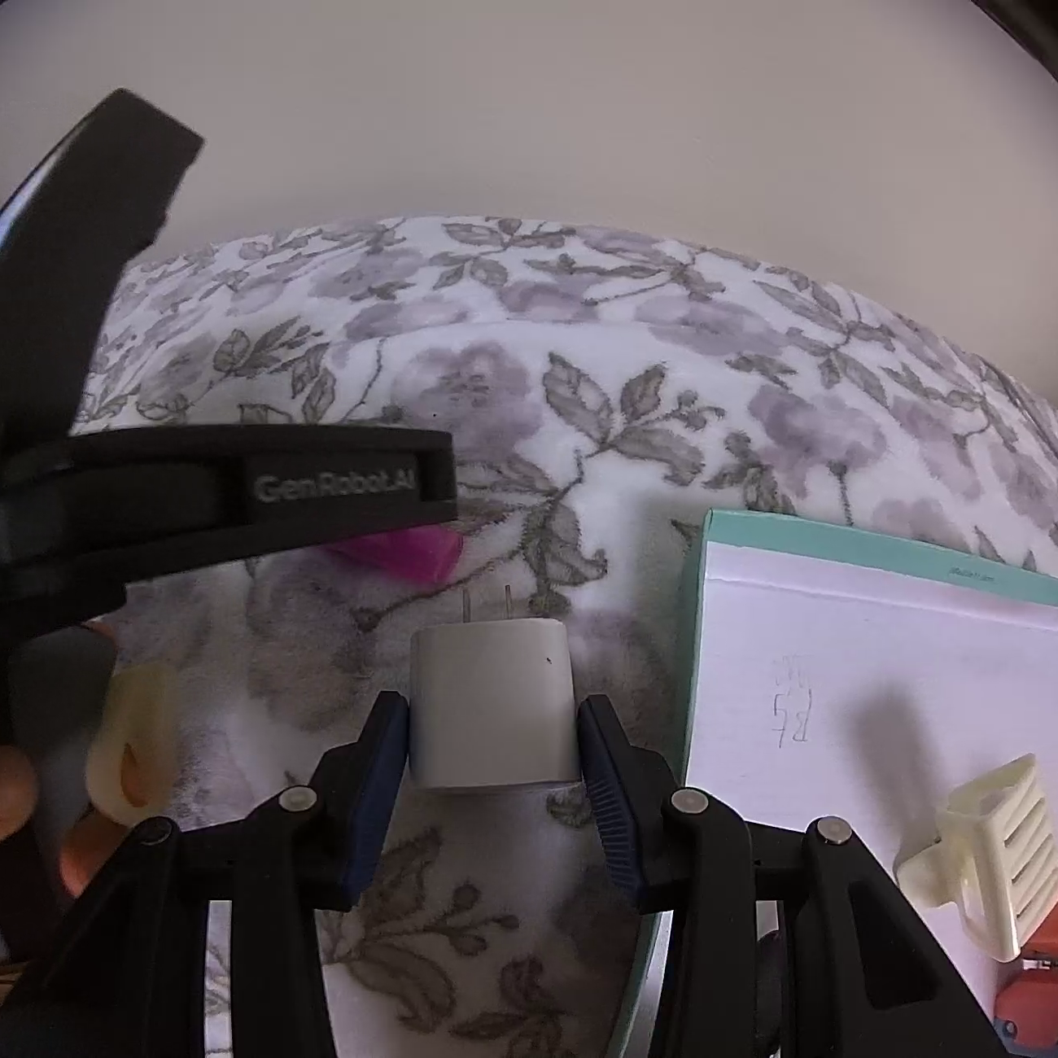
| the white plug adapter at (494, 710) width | 0.038 m |
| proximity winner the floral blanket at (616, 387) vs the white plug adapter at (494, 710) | the white plug adapter |
